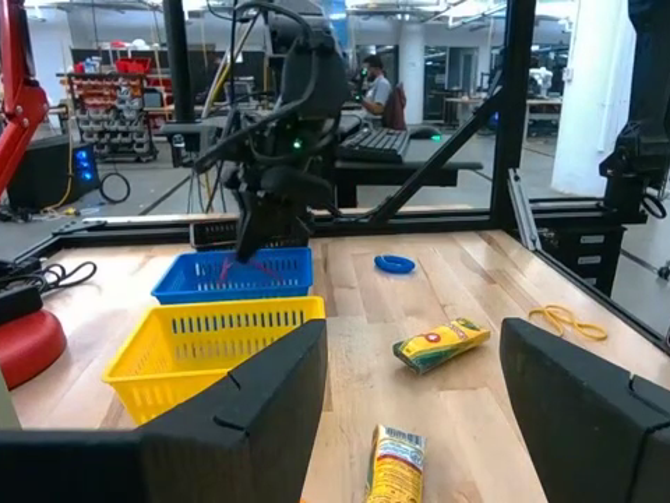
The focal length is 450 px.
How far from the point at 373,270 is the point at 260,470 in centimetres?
56.5

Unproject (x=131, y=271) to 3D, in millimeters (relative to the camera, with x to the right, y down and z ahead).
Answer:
(-279, 28, 651)

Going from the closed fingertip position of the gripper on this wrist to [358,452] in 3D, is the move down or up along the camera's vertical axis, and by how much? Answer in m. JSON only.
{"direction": "down", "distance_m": 0.119}

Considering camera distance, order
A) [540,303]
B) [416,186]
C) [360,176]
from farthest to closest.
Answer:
[360,176]
[416,186]
[540,303]

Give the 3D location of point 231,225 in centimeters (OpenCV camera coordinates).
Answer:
(-15.2, -3.8, 68.6)

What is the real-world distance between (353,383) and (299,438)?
1.038 ft

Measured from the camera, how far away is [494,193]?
29.87 inches

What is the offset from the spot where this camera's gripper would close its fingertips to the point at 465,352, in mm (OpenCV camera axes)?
(104, 76, 311)

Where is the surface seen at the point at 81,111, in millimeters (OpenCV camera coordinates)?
(-2587, -1442, 4883)

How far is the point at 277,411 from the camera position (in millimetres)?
68

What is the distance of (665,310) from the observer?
2102 mm

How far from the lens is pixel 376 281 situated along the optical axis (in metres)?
0.587

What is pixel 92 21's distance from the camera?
4.502 m

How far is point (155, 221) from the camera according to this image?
827mm

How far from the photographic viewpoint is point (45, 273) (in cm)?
62.1

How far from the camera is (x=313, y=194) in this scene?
1.420ft

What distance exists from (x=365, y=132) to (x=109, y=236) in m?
0.708

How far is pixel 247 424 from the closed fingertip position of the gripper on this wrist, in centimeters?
5.7

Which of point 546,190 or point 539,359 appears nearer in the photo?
point 539,359

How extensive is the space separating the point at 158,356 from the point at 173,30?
0.989 meters

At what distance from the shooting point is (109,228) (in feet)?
2.612

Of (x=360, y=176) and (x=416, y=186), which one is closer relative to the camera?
(x=416, y=186)

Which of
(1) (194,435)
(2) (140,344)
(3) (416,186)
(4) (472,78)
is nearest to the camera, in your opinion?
(1) (194,435)

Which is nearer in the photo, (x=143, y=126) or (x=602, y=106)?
(x=602, y=106)

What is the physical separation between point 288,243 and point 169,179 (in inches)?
197.81

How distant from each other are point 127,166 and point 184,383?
565.4cm

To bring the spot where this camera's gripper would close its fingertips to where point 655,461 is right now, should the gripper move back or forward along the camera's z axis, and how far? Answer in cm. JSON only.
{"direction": "back", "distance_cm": 5.4}
